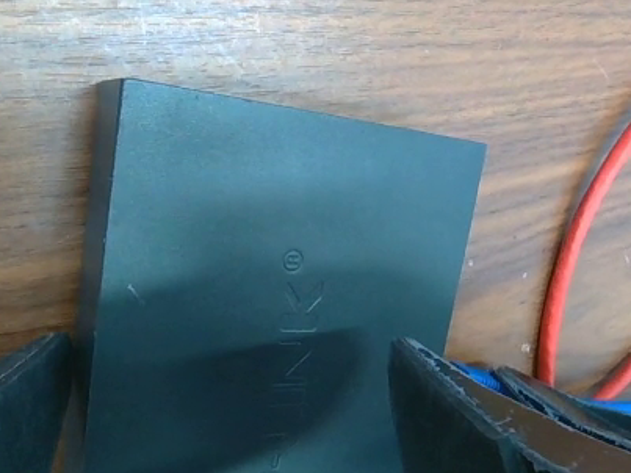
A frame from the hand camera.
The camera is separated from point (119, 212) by 12.3 centimetres.
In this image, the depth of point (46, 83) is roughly 13.5 centimetres.
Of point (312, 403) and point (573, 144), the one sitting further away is point (573, 144).
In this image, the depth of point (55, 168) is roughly 13.9 centimetres.
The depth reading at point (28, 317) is 14.2 centimetres.
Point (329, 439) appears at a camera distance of 16.4 centimetres.
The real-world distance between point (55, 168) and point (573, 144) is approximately 17.5 centimetres.
